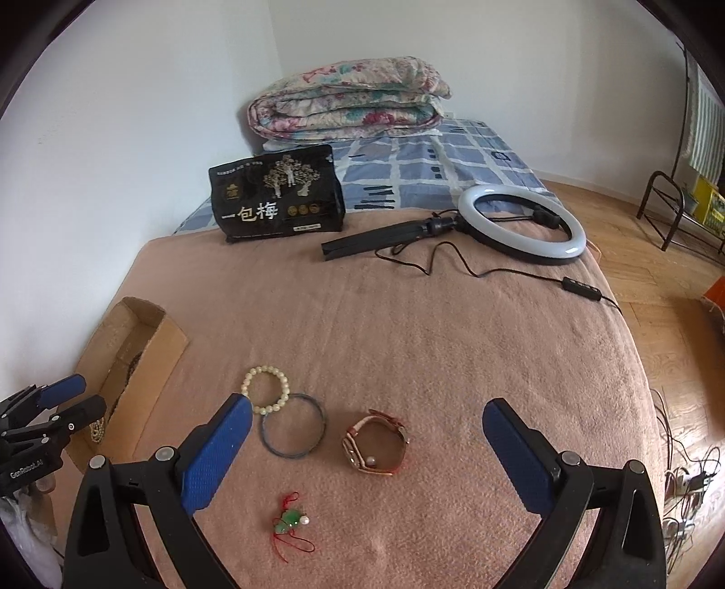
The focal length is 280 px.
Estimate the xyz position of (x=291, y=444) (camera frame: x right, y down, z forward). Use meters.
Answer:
(-0.072, 0.128, 0.247)

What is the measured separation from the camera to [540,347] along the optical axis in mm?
278

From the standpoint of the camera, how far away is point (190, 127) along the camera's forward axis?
596 millimetres

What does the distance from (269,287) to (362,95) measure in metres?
0.831

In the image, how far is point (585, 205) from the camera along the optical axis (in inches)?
42.58

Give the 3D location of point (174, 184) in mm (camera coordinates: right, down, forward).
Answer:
(-551, -380, 606)

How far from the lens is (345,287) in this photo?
375mm

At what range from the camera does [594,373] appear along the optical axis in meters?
0.242

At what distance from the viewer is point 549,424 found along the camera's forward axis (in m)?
0.221

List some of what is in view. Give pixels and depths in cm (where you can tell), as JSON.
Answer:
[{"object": "blue bangle", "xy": [293, 426]}, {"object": "watch", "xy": [376, 442], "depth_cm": 24.1}]

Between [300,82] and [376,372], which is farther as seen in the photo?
[300,82]

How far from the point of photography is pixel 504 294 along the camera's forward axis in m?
0.339

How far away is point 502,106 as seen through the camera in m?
1.007

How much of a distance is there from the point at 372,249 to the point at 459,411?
0.884 ft

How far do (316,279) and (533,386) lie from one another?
0.312m

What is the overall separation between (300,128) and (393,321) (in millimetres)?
922

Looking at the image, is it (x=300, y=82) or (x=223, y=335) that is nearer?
(x=223, y=335)

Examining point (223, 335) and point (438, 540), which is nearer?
point (438, 540)
